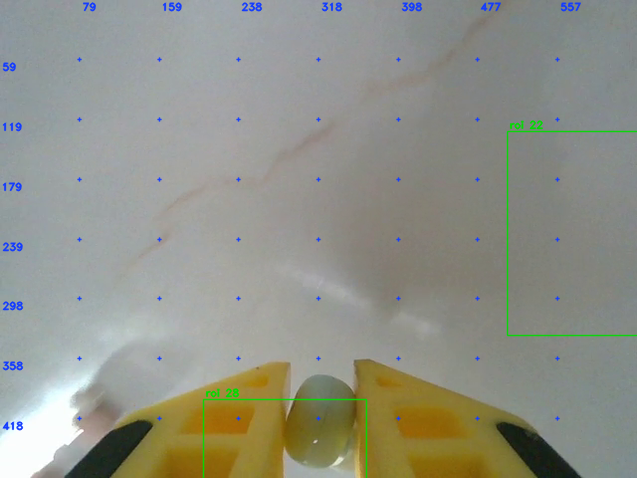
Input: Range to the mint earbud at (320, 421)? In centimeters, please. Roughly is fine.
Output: 8 centimeters
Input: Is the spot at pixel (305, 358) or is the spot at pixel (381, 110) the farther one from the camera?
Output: the spot at pixel (305, 358)
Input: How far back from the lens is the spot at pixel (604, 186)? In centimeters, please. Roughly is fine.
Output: 8 centimeters
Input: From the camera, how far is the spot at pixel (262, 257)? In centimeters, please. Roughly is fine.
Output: 11 centimeters
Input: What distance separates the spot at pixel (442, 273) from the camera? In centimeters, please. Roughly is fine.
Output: 10 centimeters
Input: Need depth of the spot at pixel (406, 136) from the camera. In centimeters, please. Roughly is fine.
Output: 9 centimeters
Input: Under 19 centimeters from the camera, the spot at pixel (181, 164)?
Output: yes
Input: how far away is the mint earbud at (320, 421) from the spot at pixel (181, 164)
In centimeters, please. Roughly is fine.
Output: 7 centimeters
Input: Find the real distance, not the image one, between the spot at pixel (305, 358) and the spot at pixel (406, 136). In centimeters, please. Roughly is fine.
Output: 8 centimeters
